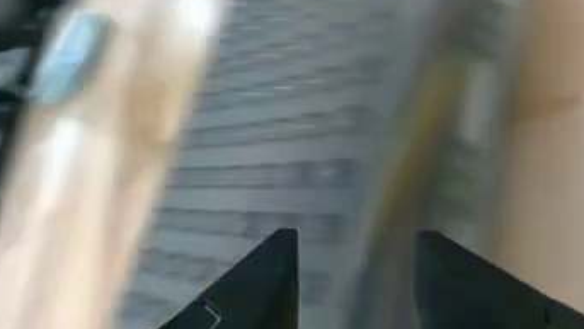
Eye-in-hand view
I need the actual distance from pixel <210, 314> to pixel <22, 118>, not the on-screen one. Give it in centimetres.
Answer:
60.5
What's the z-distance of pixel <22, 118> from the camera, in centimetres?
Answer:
60.2
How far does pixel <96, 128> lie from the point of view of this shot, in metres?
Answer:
0.461
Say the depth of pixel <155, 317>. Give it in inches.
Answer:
6.9
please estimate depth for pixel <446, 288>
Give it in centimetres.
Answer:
8.5
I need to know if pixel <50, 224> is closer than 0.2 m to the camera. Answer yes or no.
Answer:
no
